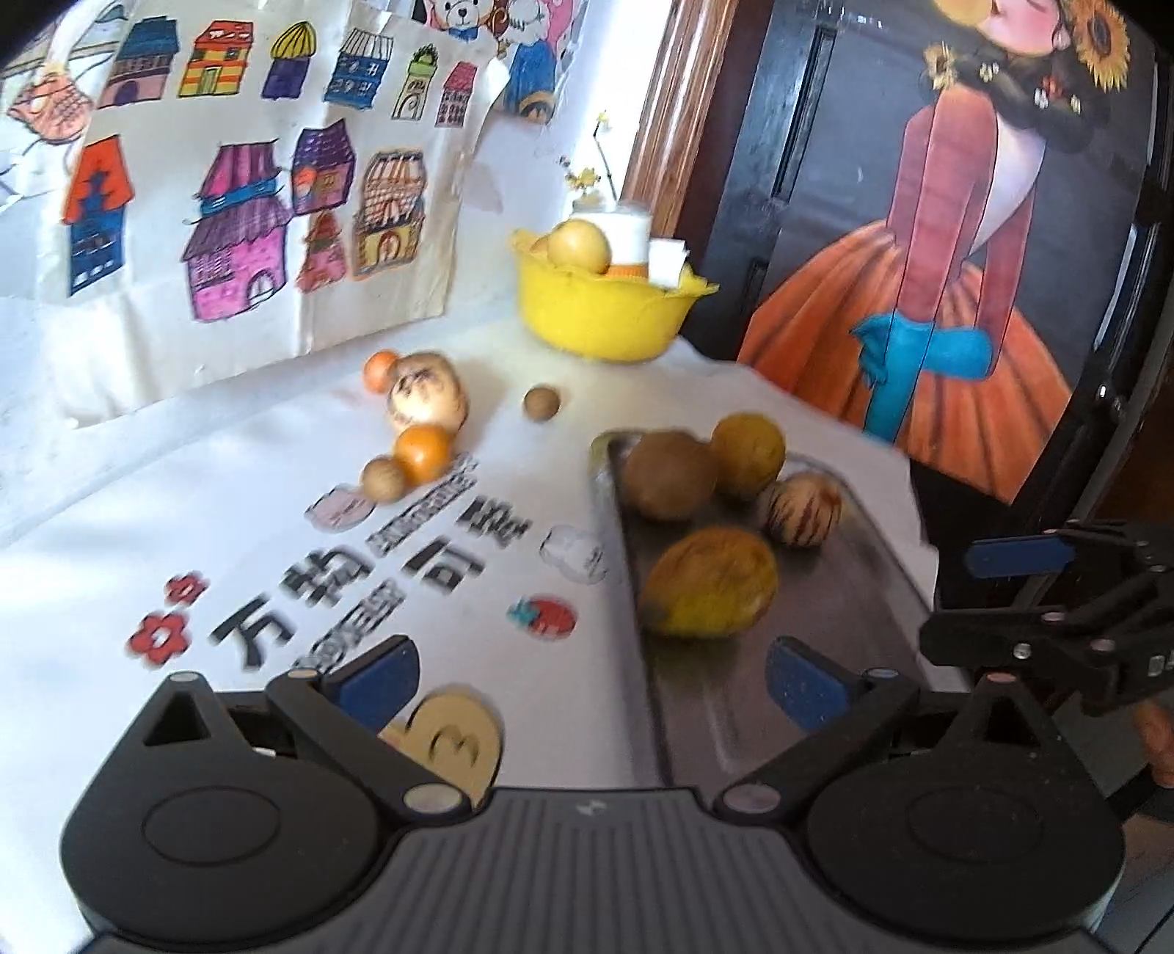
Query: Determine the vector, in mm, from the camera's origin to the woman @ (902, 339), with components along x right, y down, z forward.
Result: 495, -270, 733
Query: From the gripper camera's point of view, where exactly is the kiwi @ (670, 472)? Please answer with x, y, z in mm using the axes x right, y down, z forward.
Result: 46, -22, 314
